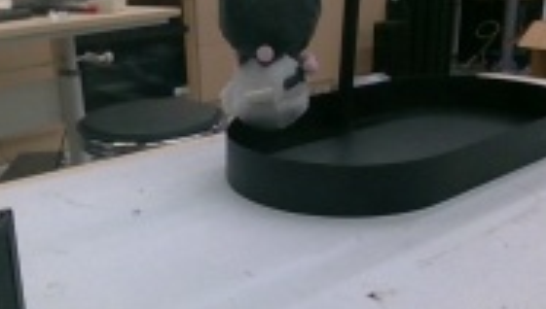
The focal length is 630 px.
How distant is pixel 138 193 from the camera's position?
378 mm

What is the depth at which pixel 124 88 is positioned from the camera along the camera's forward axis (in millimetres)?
2752

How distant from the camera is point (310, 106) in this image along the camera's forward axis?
480 millimetres

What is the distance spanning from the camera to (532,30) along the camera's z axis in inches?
90.22

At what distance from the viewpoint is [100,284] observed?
0.270m

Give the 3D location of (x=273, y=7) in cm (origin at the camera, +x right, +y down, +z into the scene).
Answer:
(0.0, -8.6, 37.9)

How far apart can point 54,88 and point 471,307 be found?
1.893m

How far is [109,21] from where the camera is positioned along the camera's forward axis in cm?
154.1

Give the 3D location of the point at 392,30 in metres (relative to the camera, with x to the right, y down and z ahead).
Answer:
(0.605, -0.622, 3.269)

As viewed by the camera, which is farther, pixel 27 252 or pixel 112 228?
pixel 112 228

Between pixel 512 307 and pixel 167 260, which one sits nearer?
pixel 512 307

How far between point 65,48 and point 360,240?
72.46 inches

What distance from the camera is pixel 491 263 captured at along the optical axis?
0.283 m

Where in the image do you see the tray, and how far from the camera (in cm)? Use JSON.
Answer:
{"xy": [462, 155], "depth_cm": 36.0}

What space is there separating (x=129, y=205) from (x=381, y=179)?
0.142 meters

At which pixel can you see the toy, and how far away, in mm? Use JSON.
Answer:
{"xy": [273, 7], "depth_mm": 379}

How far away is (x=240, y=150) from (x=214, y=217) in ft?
0.142

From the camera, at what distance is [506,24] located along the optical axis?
3.364 m
